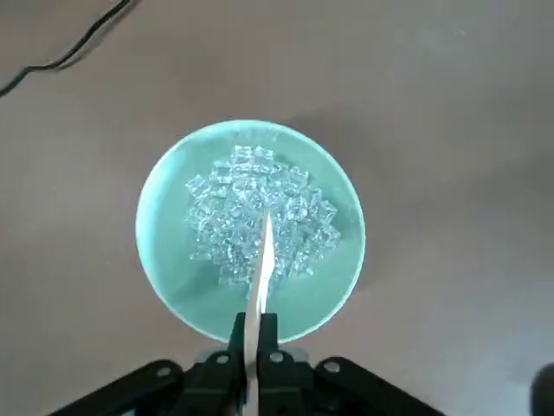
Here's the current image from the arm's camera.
the spot at <333, 121> depth	35.0 cm
camera depth of the spot at <293, 226>	33.2 cm
the spot at <181, 266> depth (from camera)	32.4 cm
closer to viewer the spot at <378, 170> vs the spot at <33, 393>	The spot at <378, 170>
depth reading for the spot at <67, 258>	41.2 cm
the spot at <215, 81> distance from lens	35.5 cm
the spot at <67, 258> → the spot at <181, 266> length	18.8 cm
